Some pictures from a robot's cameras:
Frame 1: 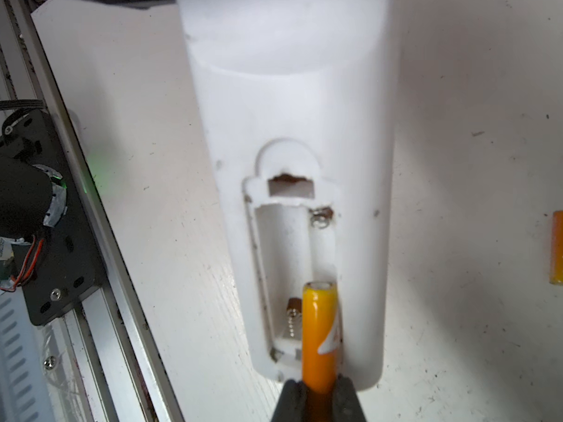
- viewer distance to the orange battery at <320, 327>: 8.3cm
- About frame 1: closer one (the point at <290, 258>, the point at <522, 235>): the point at <290, 258>
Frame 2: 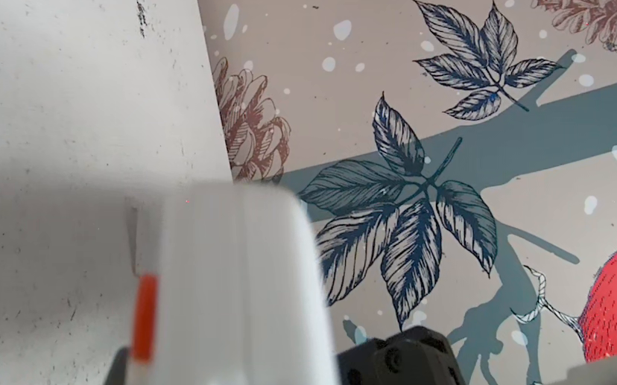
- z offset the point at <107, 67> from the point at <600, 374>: 28.4cm
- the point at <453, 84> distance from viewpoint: 84.4cm
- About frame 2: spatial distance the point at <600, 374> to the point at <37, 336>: 27.2cm
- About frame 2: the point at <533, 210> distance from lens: 83.1cm
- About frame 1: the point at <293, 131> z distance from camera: 7.1cm
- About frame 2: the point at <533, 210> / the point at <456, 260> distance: 12.6cm
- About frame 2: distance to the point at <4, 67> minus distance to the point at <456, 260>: -55.6cm
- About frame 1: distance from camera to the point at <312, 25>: 6.2cm
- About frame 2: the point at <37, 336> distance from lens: 29.5cm
